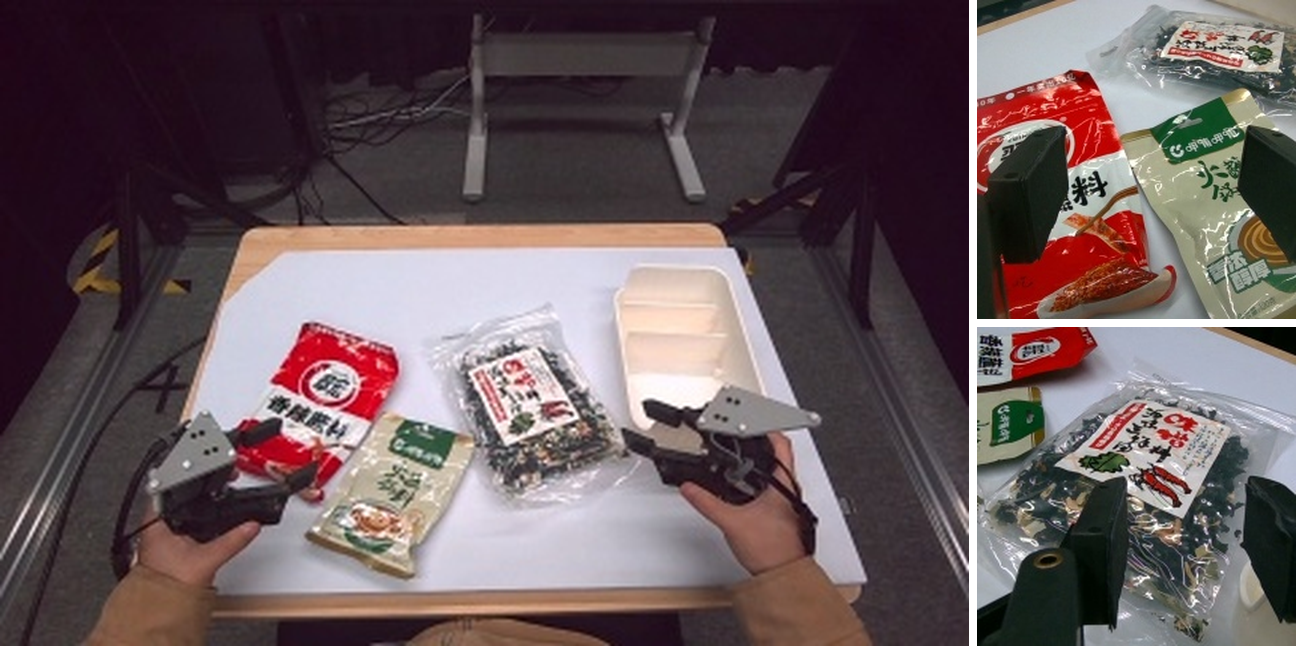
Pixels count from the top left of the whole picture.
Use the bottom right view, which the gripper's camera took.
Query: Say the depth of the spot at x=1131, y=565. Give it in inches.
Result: 7.4 inches from the camera.
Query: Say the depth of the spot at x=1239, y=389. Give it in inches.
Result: 14.6 inches, roughly.
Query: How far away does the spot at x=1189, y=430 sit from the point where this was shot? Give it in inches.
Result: Its depth is about 11.0 inches.
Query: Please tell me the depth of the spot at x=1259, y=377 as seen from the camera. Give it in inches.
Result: I'd say 15.4 inches.
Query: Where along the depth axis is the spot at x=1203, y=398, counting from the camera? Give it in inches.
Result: Estimated at 13.2 inches.
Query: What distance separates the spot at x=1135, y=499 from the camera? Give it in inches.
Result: About 8.5 inches from the camera.
